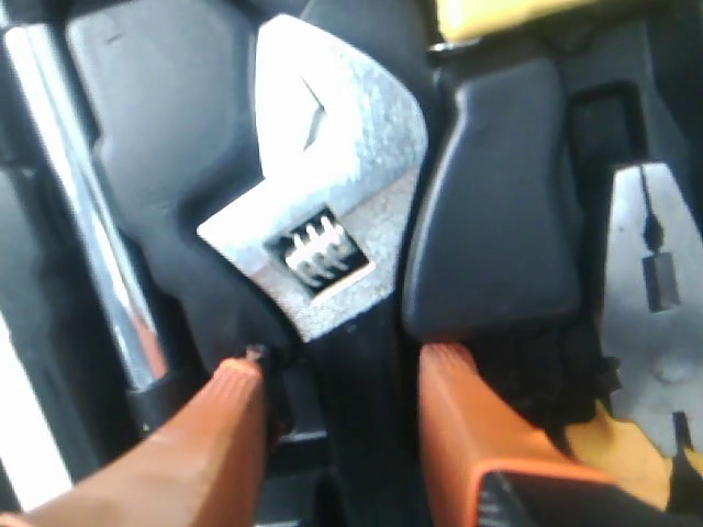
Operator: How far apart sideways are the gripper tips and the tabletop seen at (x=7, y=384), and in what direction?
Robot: can't see any tabletop
